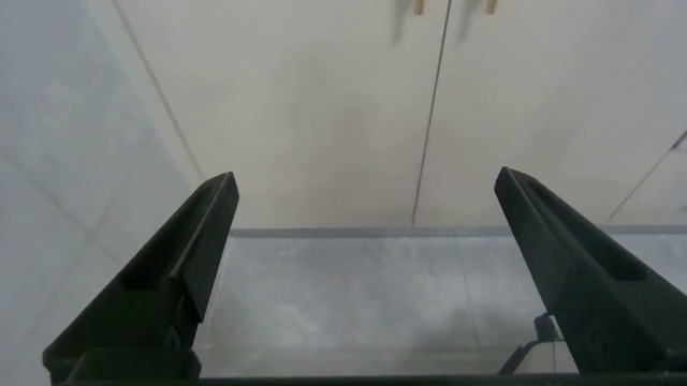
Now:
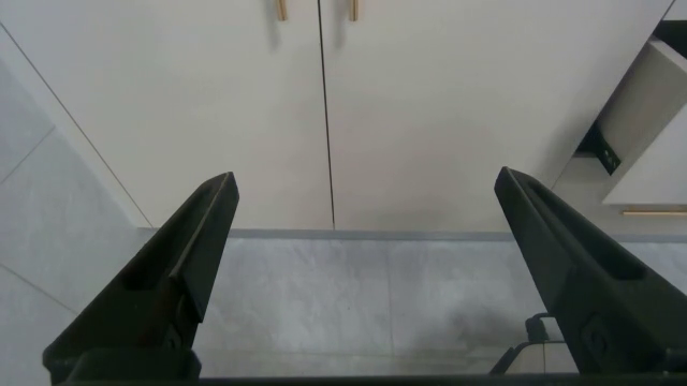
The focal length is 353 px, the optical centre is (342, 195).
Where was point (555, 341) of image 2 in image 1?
hidden
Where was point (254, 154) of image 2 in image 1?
[347, 154]
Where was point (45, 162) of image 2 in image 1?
[151, 167]
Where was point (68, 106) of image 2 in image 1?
[174, 111]
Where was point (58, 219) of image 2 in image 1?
[160, 223]
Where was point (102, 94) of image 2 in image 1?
[211, 99]
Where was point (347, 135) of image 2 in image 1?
[442, 133]
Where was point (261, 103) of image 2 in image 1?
[366, 103]
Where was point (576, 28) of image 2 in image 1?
out of view
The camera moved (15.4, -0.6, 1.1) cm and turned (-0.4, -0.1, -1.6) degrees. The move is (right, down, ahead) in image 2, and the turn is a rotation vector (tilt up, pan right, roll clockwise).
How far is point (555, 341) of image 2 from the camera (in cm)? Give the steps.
Match in image 1: hidden, so can't triangulate
Depth by eye ≈ 48.0 cm
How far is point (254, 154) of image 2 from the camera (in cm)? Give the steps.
Match in image 1: (347, 154)
Lens distortion: small
With the camera's turn undone = (347, 154) rotated by (0.4, 0.1, 1.6) degrees = (349, 152)
Disparity in x = 349 − 254 = 95 px
Pixels from centre = 349 − 342 = 7 px
Depth = (focal length × move right − pixels from centre × move ahead) ÷ disparity = (353 × 15.4 − 7 × 1.1) ÷ 95 = (5436.2 − 7.7) ÷ 95 = 5428.5 ÷ 95 = 57.1 cm
